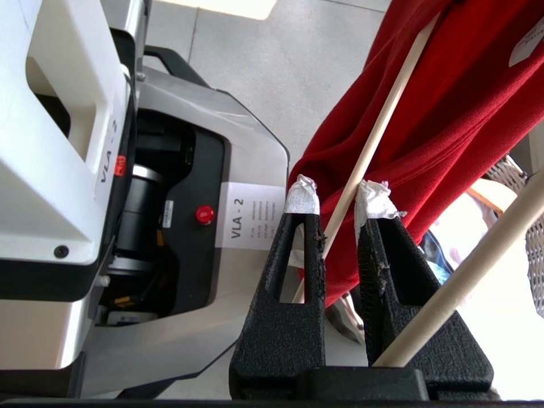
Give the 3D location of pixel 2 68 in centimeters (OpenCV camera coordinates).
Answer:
(-11.2, -5.7, 16.5)

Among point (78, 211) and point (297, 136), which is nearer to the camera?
point (78, 211)

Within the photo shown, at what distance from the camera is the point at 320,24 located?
99.1 centimetres

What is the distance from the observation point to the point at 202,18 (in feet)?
3.154

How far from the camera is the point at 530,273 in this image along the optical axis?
0.546 meters

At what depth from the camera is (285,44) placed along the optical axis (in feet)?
3.165

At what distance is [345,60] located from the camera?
96.8 centimetres

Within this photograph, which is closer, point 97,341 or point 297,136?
point 97,341

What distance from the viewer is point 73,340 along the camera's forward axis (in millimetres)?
316

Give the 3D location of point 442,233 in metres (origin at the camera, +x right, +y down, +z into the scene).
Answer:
(0.232, 0.040, 0.481)

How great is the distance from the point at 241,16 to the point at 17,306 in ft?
2.901

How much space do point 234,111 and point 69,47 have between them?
382mm

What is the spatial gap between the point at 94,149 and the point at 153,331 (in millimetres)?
292

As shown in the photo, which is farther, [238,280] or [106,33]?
[238,280]

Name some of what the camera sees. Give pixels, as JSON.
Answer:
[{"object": "rod", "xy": [372, 141]}, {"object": "hanger", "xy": [536, 192]}]

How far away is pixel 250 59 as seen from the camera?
0.942 meters

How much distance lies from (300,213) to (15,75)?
15.5 centimetres

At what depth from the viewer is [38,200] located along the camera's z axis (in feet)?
0.760
